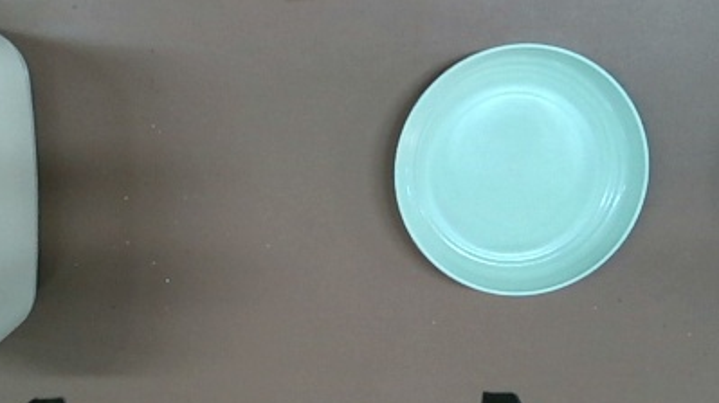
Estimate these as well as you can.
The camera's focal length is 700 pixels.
Query: Would a 82mm slot accommodate the pale green plate widthwise?
Result: No
